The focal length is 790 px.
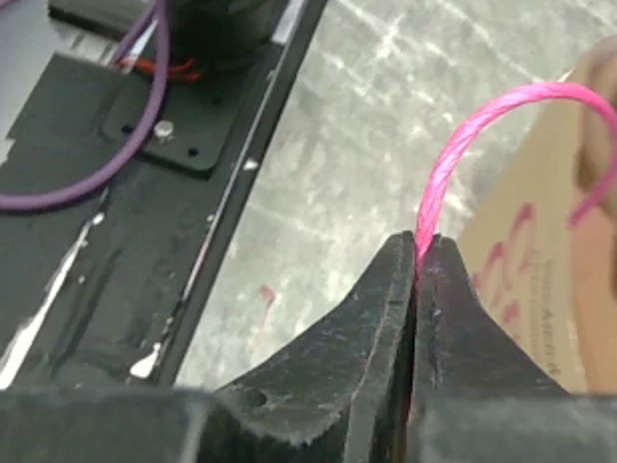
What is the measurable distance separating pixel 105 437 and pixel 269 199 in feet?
1.512

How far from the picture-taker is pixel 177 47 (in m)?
0.502

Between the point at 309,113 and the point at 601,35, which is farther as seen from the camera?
the point at 601,35

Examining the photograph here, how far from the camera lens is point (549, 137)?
0.268m

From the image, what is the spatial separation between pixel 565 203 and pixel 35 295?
0.302 m

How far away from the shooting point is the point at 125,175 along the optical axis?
0.483 meters

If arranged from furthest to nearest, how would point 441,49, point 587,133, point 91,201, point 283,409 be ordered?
1. point 441,49
2. point 91,201
3. point 587,133
4. point 283,409

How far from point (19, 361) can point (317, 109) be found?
0.755 feet

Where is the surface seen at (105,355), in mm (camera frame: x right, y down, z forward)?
(-103, 63, 440)

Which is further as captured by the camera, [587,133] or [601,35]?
[601,35]

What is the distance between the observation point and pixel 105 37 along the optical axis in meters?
0.516

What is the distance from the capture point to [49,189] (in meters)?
0.468

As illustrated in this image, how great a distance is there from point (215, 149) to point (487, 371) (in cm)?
42.2

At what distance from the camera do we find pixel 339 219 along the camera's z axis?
49.8 cm

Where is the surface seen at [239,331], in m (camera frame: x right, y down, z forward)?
(-0.037, 0.055, 0.458)

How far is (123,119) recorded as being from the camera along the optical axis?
49.1 cm

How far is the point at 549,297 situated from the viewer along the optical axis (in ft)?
0.783

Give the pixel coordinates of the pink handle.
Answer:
[503, 103]
